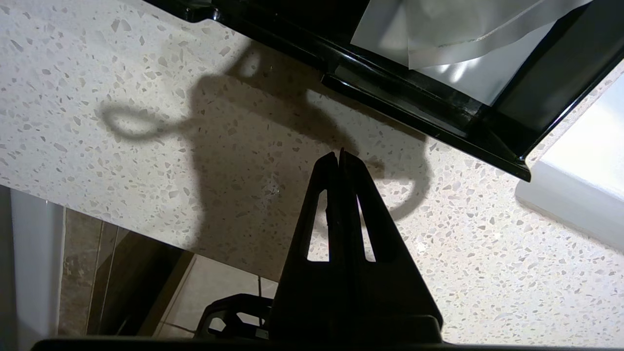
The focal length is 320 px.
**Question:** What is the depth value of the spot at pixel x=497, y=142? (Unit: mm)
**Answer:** 125mm

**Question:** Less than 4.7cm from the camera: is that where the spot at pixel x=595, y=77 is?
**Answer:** no

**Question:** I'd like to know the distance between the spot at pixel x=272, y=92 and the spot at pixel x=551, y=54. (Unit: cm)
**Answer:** 11.8cm

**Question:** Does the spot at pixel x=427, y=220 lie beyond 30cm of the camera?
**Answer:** no

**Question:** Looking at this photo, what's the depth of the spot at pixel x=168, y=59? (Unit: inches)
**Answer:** 6.0in

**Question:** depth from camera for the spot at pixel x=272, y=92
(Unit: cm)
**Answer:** 15.8cm

